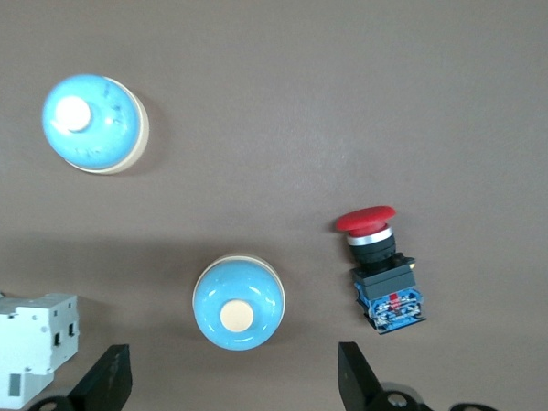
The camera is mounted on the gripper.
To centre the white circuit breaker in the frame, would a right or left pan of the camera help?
Left.
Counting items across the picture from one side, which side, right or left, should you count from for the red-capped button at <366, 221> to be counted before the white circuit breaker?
Right.
